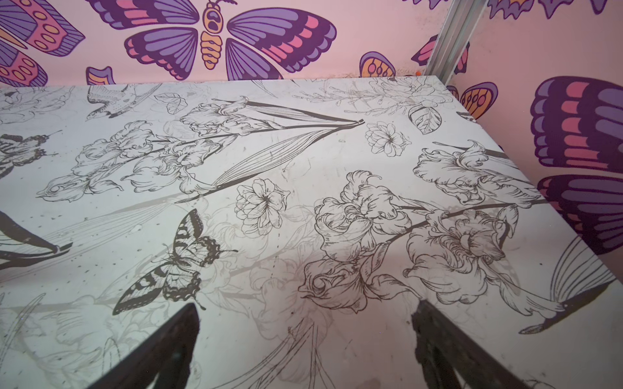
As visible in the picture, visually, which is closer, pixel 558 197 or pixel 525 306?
pixel 525 306

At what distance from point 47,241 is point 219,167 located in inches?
6.19

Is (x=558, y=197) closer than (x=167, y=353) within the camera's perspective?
No

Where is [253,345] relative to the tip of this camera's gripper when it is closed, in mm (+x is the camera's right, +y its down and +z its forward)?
(-37, 49, 56)

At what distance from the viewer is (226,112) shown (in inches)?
12.48

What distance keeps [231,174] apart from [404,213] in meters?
0.188

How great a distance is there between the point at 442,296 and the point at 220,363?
16.8 centimetres

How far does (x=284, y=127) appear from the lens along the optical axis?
0.979 feet

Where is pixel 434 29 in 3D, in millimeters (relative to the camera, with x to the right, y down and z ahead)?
(220, -258, 374)

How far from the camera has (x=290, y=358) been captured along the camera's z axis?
14.7 cm

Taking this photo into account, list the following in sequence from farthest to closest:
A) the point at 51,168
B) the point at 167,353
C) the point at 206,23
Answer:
the point at 206,23 → the point at 51,168 → the point at 167,353

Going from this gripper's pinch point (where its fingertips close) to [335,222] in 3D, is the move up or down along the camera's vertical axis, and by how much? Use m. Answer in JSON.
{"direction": "up", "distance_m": 0.022}

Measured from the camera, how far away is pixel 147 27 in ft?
1.122

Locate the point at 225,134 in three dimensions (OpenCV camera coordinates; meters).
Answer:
(-0.106, -0.070, 0.288)

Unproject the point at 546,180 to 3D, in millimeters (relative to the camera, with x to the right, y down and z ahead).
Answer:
(288, -12, 261)

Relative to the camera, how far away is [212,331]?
0.510ft

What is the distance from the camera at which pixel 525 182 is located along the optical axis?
241 millimetres

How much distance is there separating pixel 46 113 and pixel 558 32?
2.124 feet

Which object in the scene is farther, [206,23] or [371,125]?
[206,23]

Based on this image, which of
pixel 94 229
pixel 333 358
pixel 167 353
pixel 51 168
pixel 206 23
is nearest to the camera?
pixel 167 353

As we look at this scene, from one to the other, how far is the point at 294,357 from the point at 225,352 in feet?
0.153

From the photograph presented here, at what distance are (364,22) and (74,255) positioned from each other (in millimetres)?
461

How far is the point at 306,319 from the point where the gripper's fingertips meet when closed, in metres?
0.075

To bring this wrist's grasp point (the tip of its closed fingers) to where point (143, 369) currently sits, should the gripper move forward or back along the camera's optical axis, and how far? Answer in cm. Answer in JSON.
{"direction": "back", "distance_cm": 3.0}

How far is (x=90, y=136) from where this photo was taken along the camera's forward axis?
0.281 meters

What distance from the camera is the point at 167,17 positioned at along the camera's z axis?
1.104 feet

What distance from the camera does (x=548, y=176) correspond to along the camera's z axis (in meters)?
0.259
